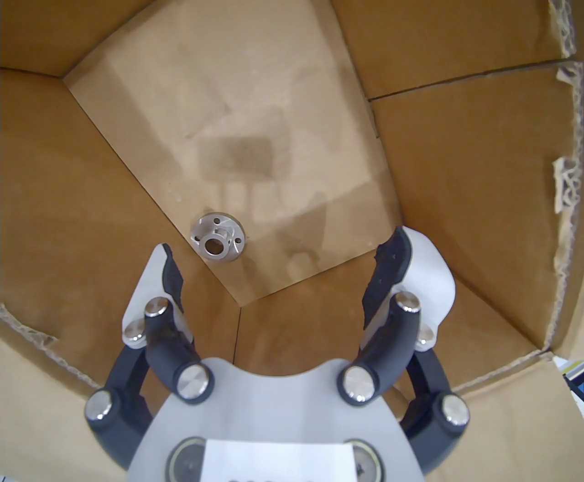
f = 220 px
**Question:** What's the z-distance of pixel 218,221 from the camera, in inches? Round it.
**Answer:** Close to 9 inches.

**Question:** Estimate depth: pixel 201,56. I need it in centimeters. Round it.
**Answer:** Pixel 201,56 sits about 16 centimeters away.

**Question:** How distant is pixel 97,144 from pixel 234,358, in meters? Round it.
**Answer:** Looks like 0.23 meters.

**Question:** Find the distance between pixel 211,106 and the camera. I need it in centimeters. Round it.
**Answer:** I'd say 18 centimeters.

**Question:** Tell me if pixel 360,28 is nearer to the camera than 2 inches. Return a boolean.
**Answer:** False

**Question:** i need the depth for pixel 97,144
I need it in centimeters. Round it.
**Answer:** 18 centimeters or so.

